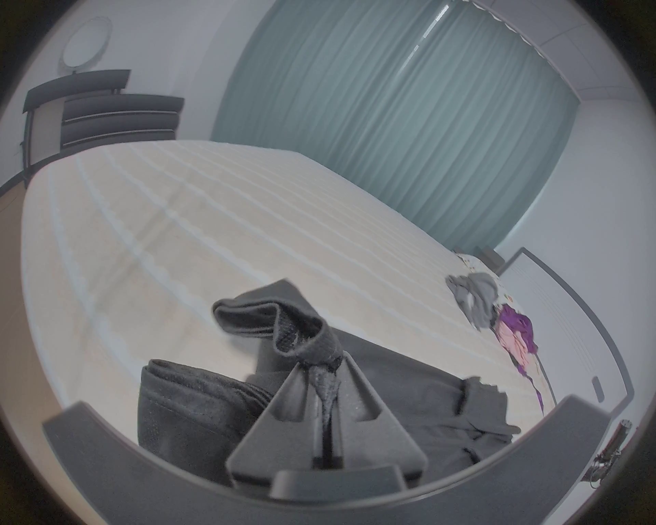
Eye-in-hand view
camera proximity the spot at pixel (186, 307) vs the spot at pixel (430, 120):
the spot at pixel (186, 307)
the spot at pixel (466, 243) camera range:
1.470 metres
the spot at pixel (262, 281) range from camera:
0.207 metres
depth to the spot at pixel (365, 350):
0.176 metres
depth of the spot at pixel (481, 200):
1.218 metres
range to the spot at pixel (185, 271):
0.160 metres
